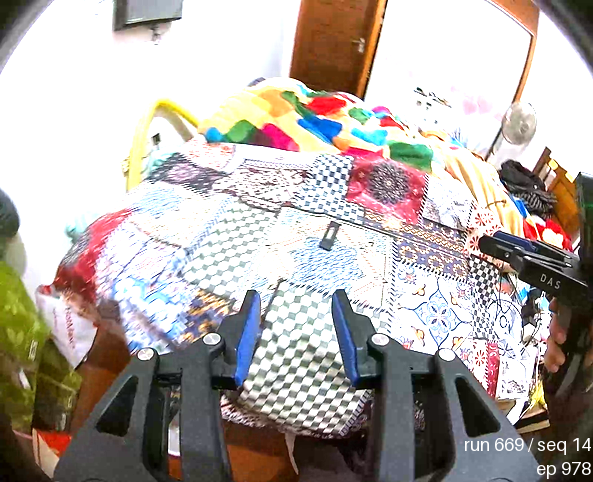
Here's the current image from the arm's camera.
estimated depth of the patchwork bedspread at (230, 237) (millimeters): 415
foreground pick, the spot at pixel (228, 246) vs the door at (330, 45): spot at pixel (228, 246)
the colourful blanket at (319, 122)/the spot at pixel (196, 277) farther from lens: colourful blanket at (319, 122)
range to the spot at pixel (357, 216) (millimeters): 483
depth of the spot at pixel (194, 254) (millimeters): 360
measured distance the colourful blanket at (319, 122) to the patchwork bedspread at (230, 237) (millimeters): 545
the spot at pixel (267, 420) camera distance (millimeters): 307
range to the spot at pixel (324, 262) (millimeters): 397
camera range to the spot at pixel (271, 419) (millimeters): 295
